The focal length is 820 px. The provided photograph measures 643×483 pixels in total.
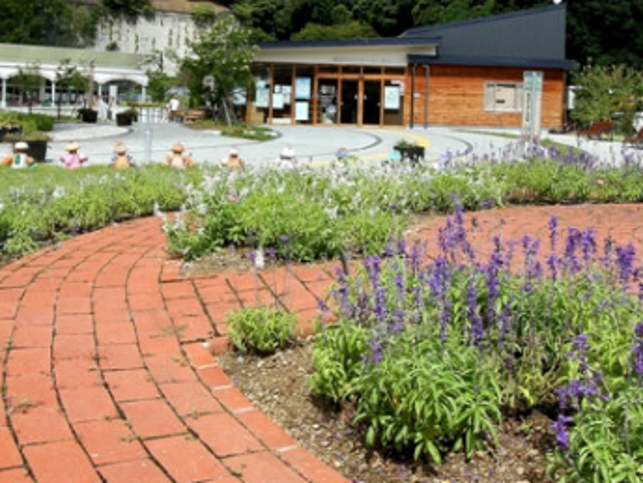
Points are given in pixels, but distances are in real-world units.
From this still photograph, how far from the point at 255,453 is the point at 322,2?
5733 centimetres

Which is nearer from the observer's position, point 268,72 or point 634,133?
point 634,133

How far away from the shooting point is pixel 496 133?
29.4 metres

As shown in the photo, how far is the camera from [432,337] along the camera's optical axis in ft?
10.3

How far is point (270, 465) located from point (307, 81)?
107 ft

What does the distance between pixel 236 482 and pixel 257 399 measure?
71 centimetres

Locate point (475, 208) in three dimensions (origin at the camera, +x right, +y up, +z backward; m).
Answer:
(1.43, 0.33, -7.50)

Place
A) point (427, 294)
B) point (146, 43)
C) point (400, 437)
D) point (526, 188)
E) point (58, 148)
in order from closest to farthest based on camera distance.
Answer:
point (400, 437), point (427, 294), point (526, 188), point (58, 148), point (146, 43)

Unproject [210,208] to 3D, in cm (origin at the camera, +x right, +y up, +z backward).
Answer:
(-80, 26, -602)

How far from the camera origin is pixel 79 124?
32.5 m

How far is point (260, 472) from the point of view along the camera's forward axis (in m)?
2.89

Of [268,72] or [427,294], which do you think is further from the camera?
[268,72]

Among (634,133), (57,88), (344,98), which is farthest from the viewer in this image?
(57,88)

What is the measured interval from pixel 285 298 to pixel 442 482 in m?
1.93

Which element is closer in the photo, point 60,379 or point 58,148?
point 60,379

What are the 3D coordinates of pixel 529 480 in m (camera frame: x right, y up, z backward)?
(0.69, -0.76, -2.76)

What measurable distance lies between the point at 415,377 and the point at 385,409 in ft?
0.64

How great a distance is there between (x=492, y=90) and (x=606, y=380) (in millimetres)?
33256

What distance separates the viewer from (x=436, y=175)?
8085 mm

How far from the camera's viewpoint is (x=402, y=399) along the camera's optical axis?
9.35ft

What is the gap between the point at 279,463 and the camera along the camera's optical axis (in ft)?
9.71

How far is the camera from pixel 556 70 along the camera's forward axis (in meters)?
34.4

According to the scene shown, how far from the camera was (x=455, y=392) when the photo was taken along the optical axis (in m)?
2.86
